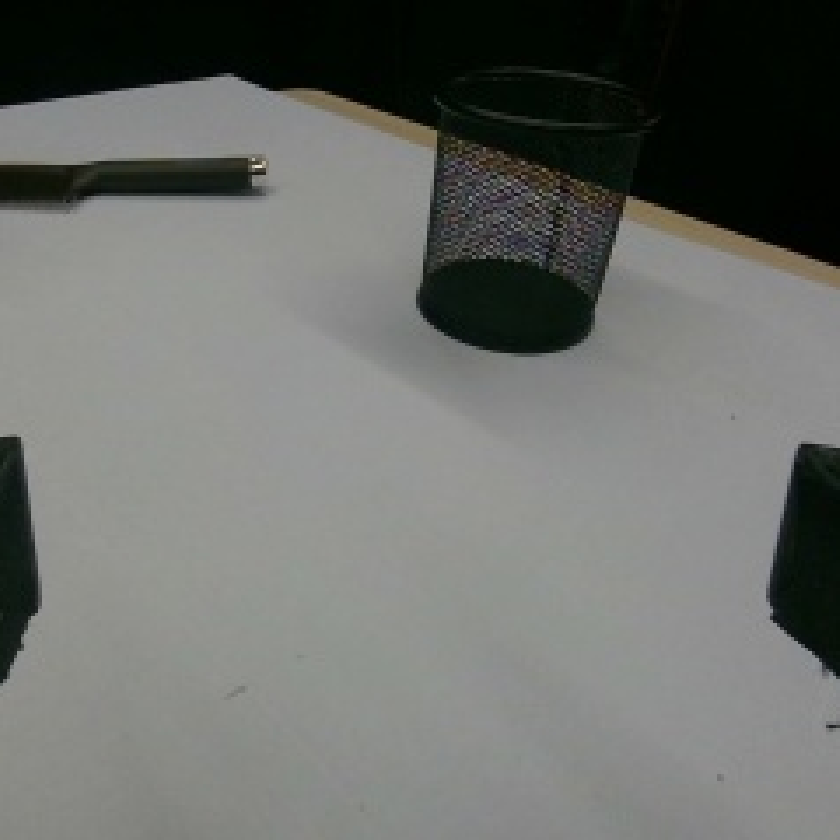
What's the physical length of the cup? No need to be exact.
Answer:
12 centimetres.
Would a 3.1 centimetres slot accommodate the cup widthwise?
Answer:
No.
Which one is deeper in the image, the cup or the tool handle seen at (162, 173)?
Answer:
The tool handle.
